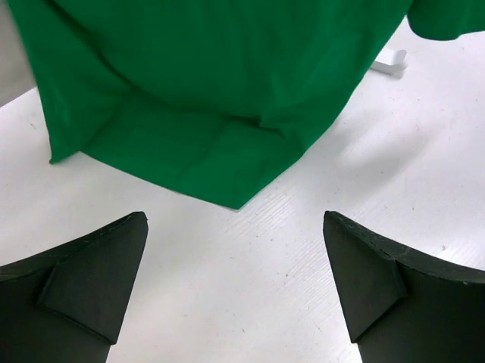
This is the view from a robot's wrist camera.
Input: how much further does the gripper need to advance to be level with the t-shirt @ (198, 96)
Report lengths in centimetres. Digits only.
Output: 25.9
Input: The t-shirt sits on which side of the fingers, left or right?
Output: left
